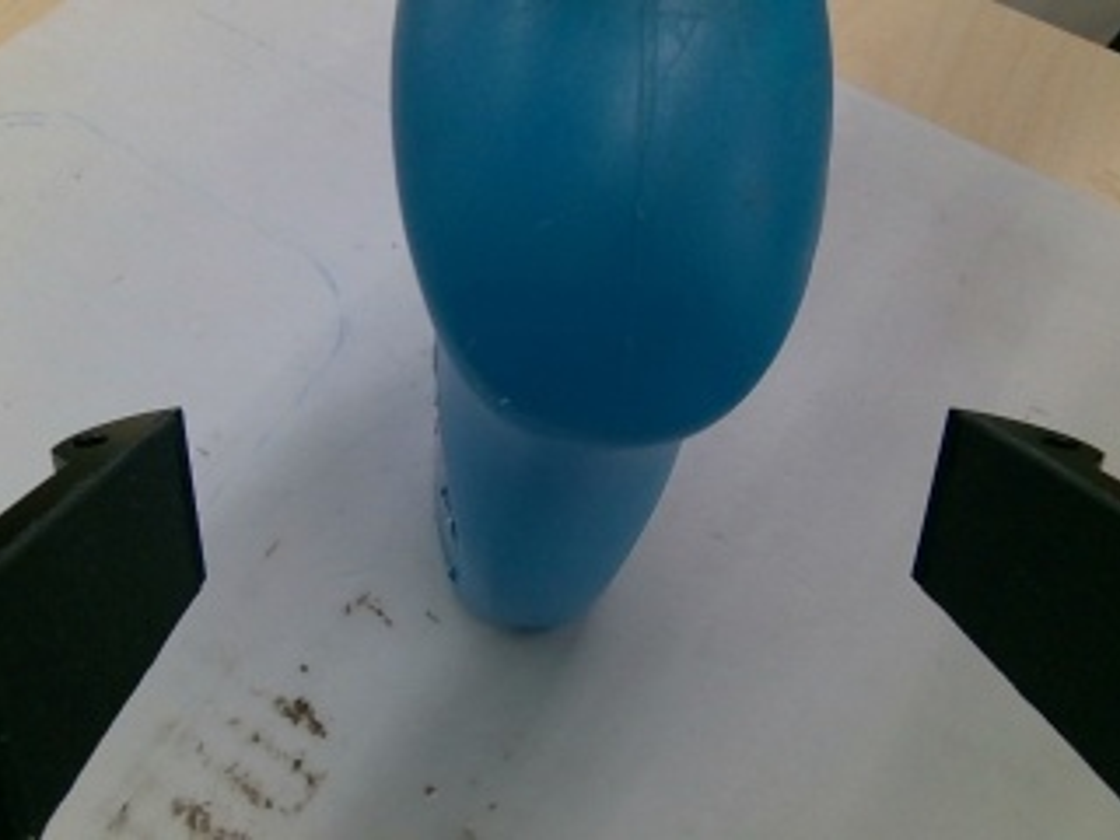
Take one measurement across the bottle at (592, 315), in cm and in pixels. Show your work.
Real size ~ 4.2 cm
Edge pixels: (432, 315), (792, 315)
Size in the image = 792 - 432 = 360 px
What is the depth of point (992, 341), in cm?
26.0
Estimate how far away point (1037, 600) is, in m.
0.08
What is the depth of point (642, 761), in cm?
20.2
